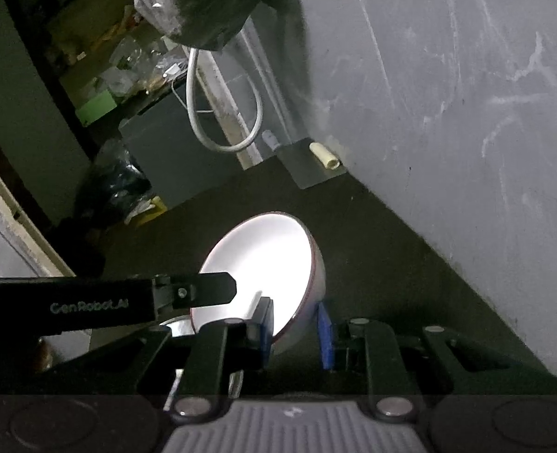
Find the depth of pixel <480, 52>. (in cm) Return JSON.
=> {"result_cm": 14.8}
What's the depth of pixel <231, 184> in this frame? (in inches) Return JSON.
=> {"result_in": 25.6}
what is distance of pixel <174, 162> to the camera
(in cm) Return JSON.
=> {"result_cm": 121.6}
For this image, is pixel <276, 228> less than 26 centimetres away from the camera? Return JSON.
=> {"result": true}
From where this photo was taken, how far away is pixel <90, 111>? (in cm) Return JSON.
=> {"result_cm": 167.1}
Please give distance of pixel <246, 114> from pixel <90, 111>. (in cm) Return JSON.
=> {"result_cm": 133.7}
